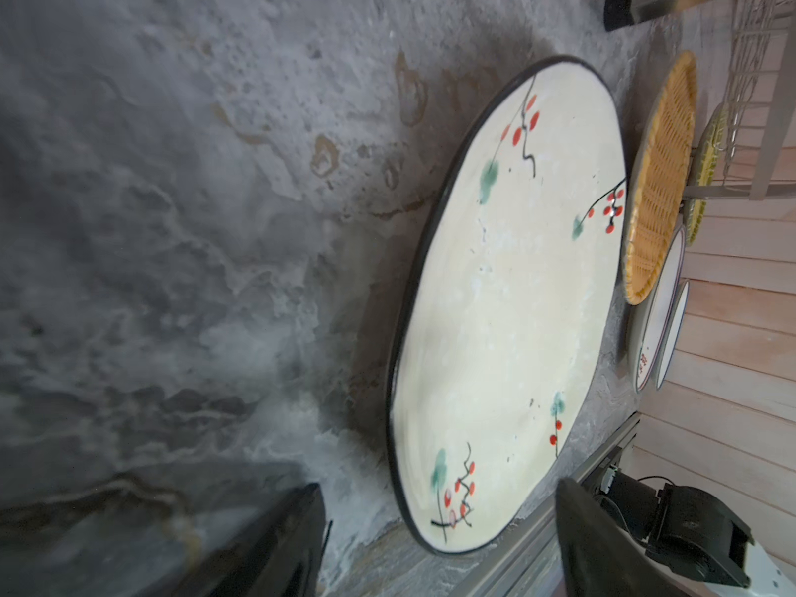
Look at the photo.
left/right distance from the fingertips to the cream floral plate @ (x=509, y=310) right: 34 mm
How far should I advance the hand so its fingertips are level with the cream floral plate? roughly 75 mm
